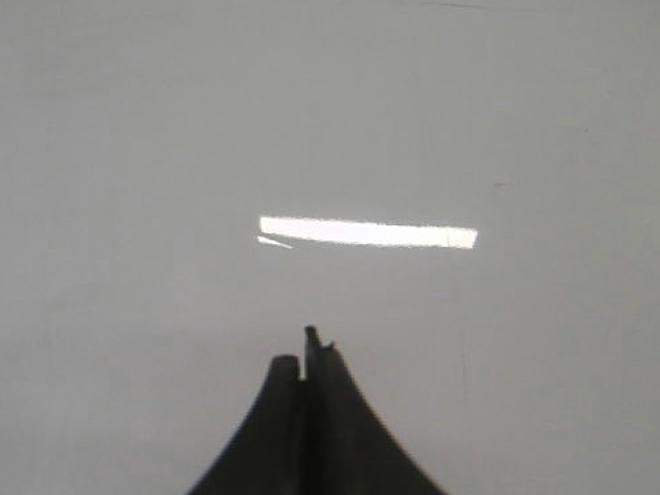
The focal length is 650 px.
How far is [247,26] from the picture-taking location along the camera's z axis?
13.89 inches

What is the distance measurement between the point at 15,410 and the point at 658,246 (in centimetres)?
34.3

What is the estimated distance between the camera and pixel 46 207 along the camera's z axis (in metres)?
0.35

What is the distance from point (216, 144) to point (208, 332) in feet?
0.33

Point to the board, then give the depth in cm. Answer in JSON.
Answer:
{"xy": [451, 8], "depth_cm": 35.0}

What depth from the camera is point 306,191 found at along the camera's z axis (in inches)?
13.67

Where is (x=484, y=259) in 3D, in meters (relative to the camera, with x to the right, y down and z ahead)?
(0.080, 0.006, 0.343)

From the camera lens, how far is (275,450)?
0.270ft

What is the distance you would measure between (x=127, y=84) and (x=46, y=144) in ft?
0.18

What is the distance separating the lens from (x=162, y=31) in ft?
1.16

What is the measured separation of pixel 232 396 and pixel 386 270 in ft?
0.34

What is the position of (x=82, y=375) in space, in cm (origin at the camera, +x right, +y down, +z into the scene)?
(-13.1, 6.7, 34.3)

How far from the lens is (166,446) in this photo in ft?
1.11

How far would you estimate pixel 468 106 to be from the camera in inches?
13.71

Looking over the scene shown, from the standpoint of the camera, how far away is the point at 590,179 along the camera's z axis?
1.130 feet
